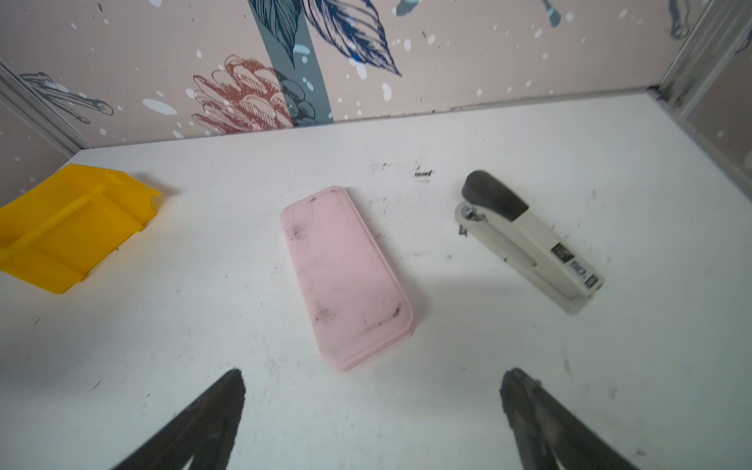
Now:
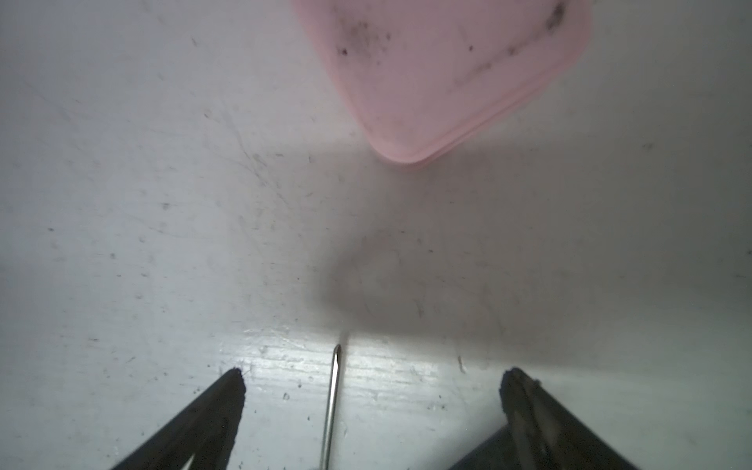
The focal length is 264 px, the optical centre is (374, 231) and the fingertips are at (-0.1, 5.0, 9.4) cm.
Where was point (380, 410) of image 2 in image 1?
out of view
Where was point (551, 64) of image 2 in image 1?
[395, 329]
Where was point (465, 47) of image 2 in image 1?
[362, 321]
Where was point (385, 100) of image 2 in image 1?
[329, 339]
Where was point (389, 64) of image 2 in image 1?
[334, 325]
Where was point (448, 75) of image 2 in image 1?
[355, 331]
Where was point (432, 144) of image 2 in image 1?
[348, 360]
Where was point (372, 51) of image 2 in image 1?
[328, 320]
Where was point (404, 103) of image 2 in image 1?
[337, 341]
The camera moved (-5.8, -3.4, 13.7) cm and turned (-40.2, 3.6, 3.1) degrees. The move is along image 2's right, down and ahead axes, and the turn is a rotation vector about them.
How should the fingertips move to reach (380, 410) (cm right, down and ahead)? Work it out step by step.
Match in image 1: out of view, so can't triangulate
Depth ~ 13.2 cm
Right of the camera ~ 0.3 cm
Down from the camera ~ 8.4 cm
From the fingertips = (right, down, depth) - fingertips = (0.3, 8.4, 13.2) - (-0.1, 5.0, 9.4) = (0.4, 3.4, 3.8) cm
If I closed now, would that point be between the fingertips? no
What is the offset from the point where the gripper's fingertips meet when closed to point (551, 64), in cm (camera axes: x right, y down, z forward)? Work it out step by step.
Match in image 1: (395, 329)
Lens distortion: small
Corrected for the turn = (395, 329) rotated by (40.2, -3.6, -3.1) degrees = (378, 135)
Shift in x = 378 - 551 = -173 px
Pixels from centre = 378 - 374 = 4 px
Depth = (focal length * move right - pixels from centre * move ahead) / shift = (264 * (-5.8) - 4 * 13.7) / (-173) = (-1531.2 - 54.8) / (-173) = -1586 / (-173) = 9.2 cm
Right of the camera ~ 6.1 cm
Down from the camera ~ -5.4 cm
From the fingertips = (right, down, depth) - fingertips = (6.1, -5.4, 9.2) - (-0.1, 5.0, 9.4) = (6.2, -10.4, -0.2) cm
If I closed now, would that point be between the fingertips? no
